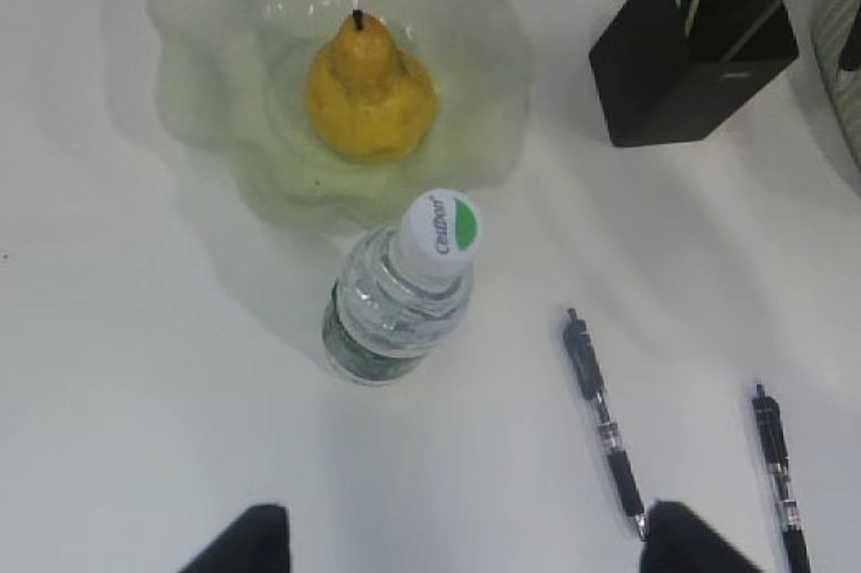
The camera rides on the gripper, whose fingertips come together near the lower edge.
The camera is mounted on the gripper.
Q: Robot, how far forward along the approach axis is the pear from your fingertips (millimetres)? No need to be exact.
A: 363
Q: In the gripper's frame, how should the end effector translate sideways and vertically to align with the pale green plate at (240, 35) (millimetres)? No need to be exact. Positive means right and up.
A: -132, 70
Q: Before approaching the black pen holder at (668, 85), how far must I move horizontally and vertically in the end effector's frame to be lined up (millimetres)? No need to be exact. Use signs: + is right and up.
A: 123, 43
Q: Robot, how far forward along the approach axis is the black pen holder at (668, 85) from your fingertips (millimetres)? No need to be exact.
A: 413
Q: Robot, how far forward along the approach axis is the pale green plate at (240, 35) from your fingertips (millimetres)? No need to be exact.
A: 421
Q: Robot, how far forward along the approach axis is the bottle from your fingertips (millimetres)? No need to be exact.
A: 223
